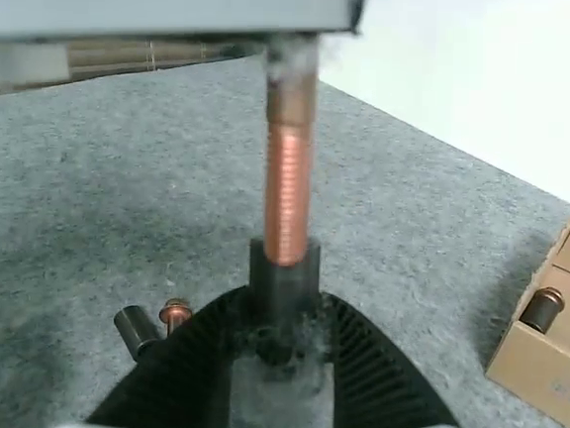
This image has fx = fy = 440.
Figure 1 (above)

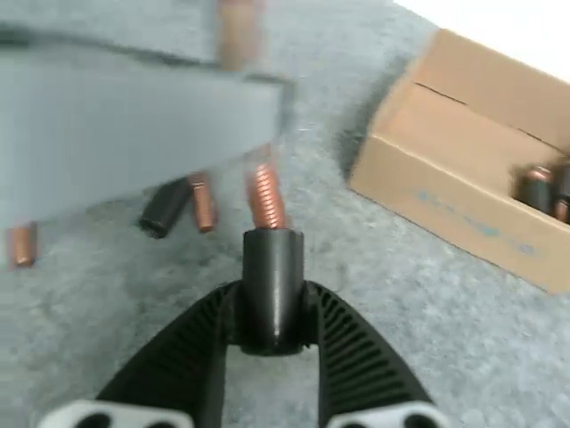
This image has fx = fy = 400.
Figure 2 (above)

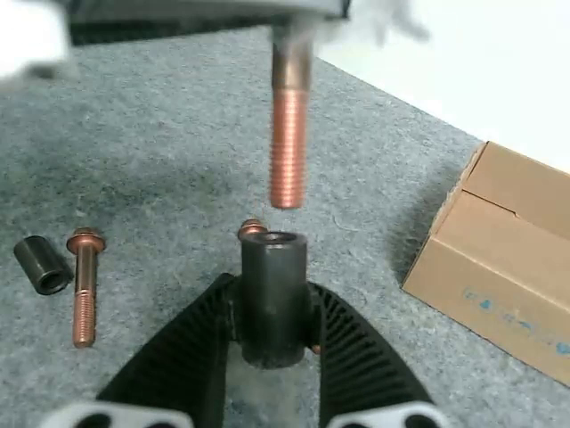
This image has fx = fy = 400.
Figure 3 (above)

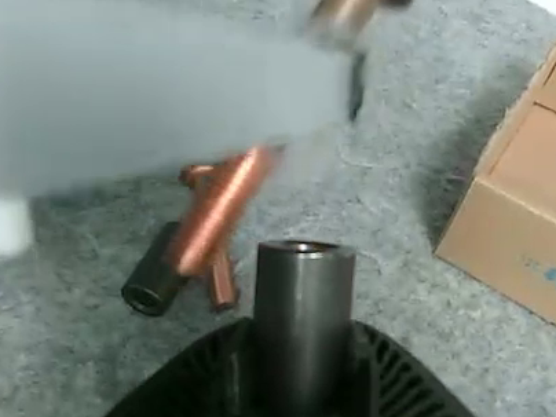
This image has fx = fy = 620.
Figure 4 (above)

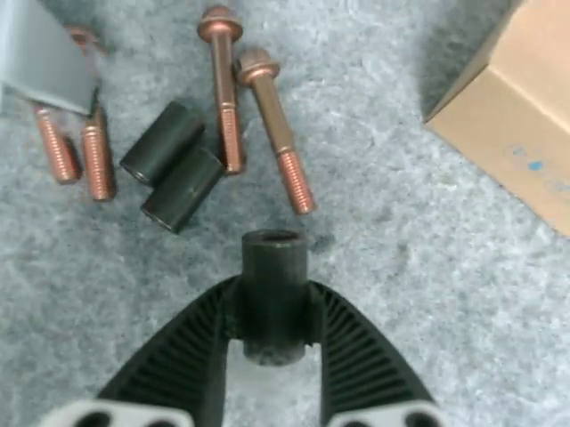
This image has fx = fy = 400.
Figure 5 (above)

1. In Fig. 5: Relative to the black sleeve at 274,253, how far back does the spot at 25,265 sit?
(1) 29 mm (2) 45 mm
2
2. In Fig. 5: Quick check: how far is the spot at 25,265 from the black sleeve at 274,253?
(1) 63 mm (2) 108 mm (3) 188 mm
2
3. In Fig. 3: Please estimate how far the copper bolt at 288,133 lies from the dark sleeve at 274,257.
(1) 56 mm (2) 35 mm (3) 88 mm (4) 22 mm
2
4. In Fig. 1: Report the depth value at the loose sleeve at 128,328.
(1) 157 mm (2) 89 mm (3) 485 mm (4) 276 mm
4
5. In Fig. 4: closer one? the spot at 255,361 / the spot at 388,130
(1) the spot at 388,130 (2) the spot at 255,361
2
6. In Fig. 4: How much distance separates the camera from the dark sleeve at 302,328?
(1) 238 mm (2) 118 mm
2
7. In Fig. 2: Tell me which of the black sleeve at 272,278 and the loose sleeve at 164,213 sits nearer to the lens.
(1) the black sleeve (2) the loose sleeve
1
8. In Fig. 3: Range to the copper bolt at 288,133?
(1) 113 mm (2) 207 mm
1
